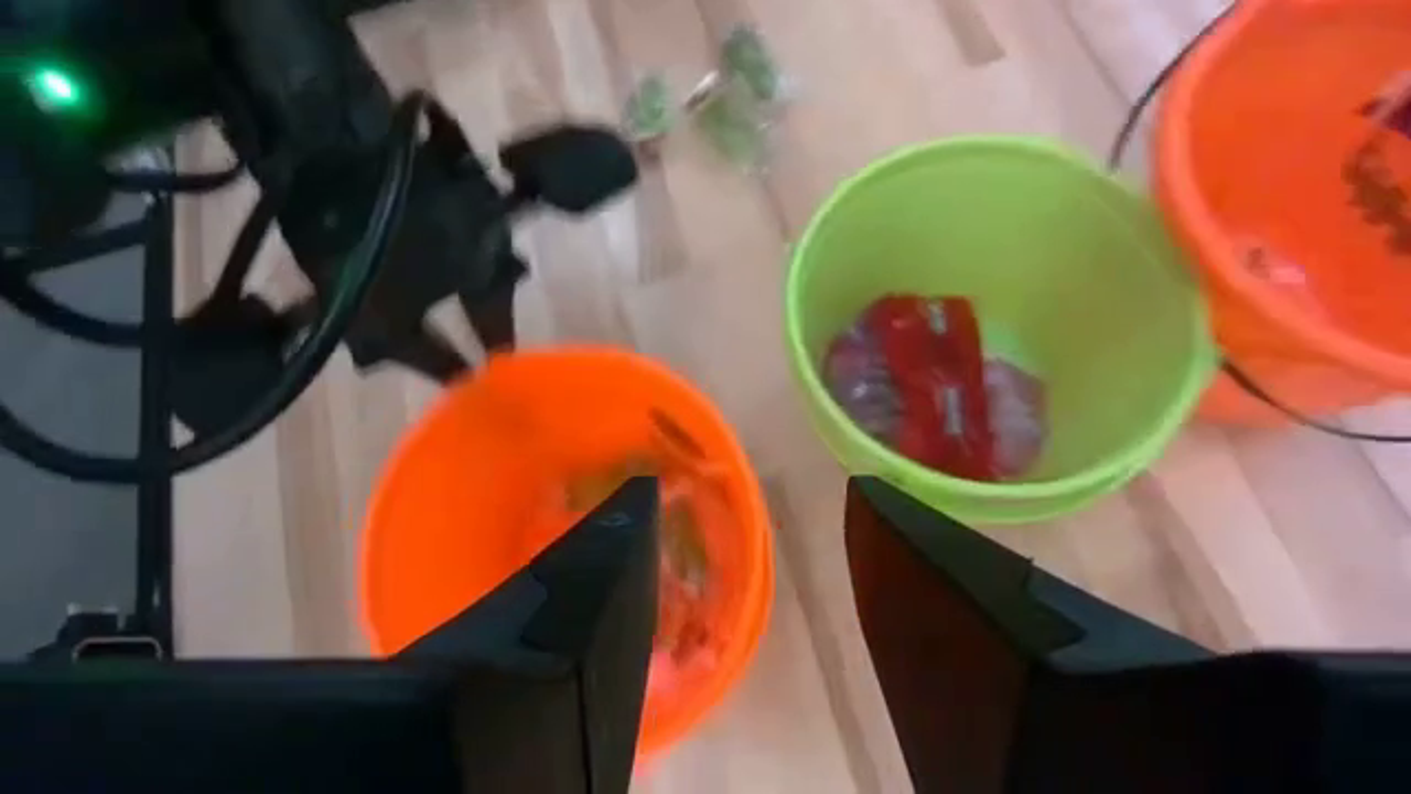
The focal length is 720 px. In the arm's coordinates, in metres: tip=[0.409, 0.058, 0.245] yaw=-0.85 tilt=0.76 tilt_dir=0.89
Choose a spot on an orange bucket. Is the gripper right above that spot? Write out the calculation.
Orange bucket: pixel (561, 411)
Where the gripper would land: (813, 634)
Offset right in the picture ≈ -0.106 m
Offset up in the picture ≈ 0.092 m
Picture right, in the arm's axes = (cos(yaw), sin(yaw)) = (cos(-0.85), sin(-0.85)) = (0.660, -0.751)
Picture up, in the arm's axes = (-sin(yaw), cos(yaw)) = (0.751, 0.660)
Move = offset right × picture right + offset up × picture up = -0.106 × (0.660, -0.751) + 0.092 × (0.751, 0.660) = (-0.001, 0.140) m
Goal = tip + move = (0.409, 0.058) + (-0.001, 0.140) = (0.408, 0.198) m
Distance to move = √((-0.001)² + 0.140²) = 0.140 m
Lined up (within 0.02 m)? 0.140 ≥ 0.02, so no
